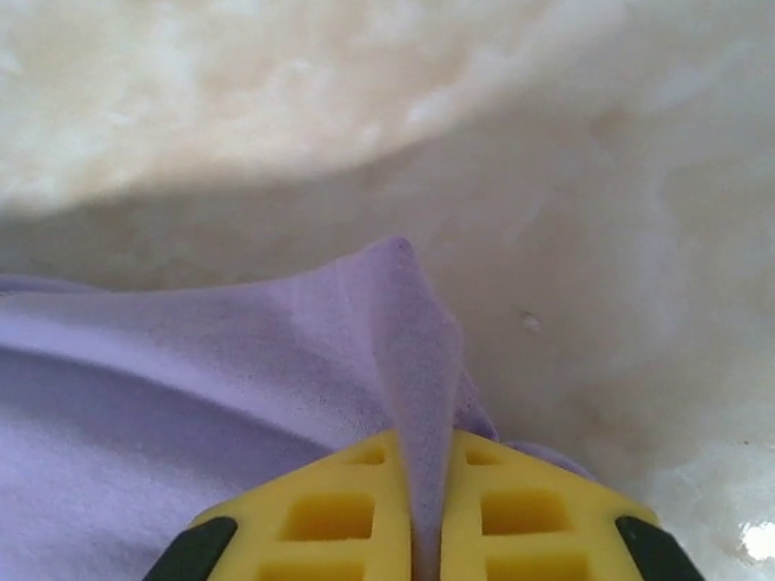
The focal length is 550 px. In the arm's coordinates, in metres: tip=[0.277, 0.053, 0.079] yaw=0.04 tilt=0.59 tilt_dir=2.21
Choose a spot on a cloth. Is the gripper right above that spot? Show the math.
Cloth: at (130, 409)
Spot straight below the gripper: (508, 380)
Offset right in the image ≈ -0.107 m
Offset up in the image ≈ -0.010 m
Image right, in the arm's axes = (cos(yaw), sin(yaw)) = (cos(0.04), sin(0.04)) = (0.999, 0.040)
Image up, in the arm's axes = (-sin(yaw), cos(yaw)) = (-0.040, 0.999)
Move = offset right * image right + offset up * image up = -0.107 * (0.999, 0.040) + (-0.010) * (-0.040, 0.999) = (-0.106, -0.014) m
Goal = tip + move = (0.277, 0.053) + (-0.106, -0.014) = (0.171, 0.039) m
Length of the move = sqrt((-0.106)^2 + (-0.014)^2) = 0.107 m
Lined up (within 0.02 m)? 0.107 >= 0.02, so no
